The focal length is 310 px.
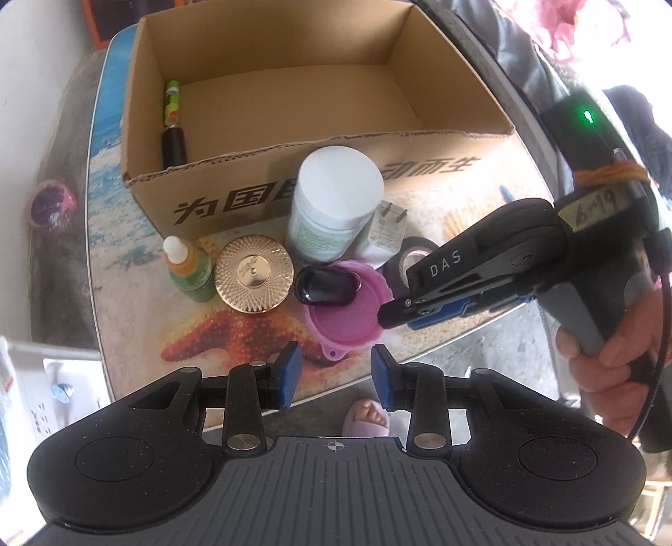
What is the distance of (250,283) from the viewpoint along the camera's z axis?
8.24 inches

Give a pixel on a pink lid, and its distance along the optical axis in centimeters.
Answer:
(349, 311), 25.4 centimeters

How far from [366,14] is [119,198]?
13.05 inches

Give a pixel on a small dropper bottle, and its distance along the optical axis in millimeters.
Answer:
(189, 273), 181 millimeters

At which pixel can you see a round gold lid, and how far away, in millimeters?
[254,273], 212 millimeters

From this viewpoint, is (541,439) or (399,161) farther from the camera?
(399,161)

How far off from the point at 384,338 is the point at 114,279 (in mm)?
243

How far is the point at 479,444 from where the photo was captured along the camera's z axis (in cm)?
5.7

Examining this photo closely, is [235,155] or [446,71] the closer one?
[235,155]

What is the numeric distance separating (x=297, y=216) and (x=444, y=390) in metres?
0.145

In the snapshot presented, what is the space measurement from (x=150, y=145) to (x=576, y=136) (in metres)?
0.278

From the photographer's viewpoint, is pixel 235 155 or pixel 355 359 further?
pixel 355 359

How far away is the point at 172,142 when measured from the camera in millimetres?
246

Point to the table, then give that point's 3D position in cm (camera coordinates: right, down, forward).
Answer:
(139, 311), at (-16.5, 2.8, 22.5)

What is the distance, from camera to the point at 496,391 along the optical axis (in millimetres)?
81

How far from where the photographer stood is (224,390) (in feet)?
0.292

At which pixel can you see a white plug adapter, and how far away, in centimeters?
[387, 229], 24.0 centimeters

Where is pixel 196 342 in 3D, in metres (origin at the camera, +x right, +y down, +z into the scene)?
(-0.113, 0.052, 0.231)

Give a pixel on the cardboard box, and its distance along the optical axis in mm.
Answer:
(290,80), 316 mm

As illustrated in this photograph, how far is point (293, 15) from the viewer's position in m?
0.248

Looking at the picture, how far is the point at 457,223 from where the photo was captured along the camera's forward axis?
0.316m

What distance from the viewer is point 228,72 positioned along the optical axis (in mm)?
294

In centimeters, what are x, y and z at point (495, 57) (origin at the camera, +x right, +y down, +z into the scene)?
(30.2, -42.1, 43.5)
